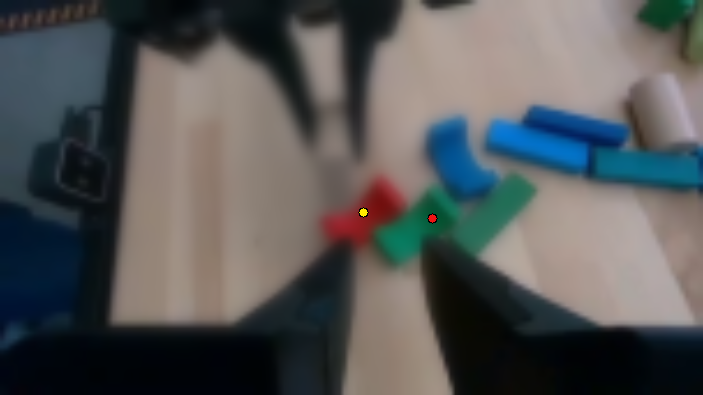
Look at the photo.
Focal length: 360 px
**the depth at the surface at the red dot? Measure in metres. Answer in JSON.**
{"answer_m": 0.269}

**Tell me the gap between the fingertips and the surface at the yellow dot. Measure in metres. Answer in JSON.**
{"answer_m": 0.171}

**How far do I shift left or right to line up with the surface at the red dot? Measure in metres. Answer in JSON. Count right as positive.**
{"right_m": 0.051}

